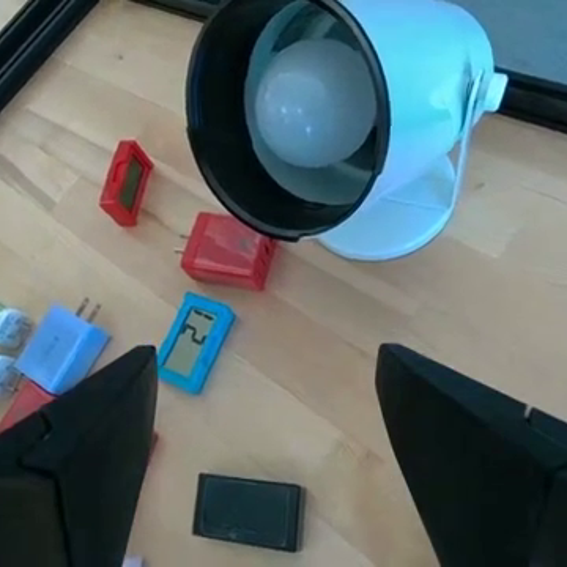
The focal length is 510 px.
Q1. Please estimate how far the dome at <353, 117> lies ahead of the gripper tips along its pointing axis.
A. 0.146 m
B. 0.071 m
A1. A

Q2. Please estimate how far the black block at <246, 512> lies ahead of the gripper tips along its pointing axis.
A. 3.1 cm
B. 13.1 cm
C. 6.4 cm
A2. B

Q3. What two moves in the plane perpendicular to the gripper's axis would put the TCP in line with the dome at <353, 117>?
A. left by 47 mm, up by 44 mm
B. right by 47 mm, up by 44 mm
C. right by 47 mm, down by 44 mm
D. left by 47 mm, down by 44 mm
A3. B

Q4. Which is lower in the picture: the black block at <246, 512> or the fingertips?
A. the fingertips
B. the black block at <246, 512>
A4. B

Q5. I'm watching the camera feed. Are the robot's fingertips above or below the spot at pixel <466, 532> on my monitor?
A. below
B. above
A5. B

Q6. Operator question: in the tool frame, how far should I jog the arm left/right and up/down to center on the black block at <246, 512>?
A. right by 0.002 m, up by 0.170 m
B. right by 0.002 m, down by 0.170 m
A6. B

